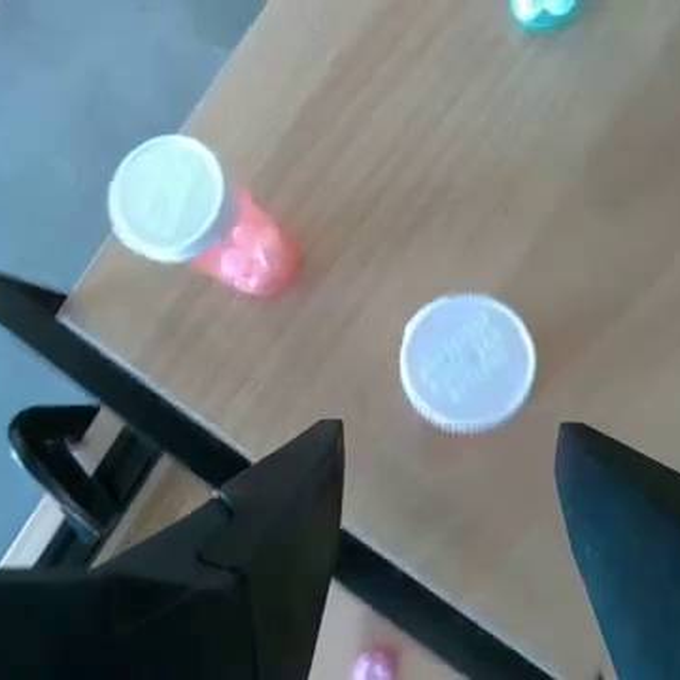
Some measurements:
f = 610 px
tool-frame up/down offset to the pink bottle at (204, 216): 3.7 centimetres up
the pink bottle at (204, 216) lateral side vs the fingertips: left
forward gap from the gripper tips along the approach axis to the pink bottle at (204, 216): 3.4 centimetres
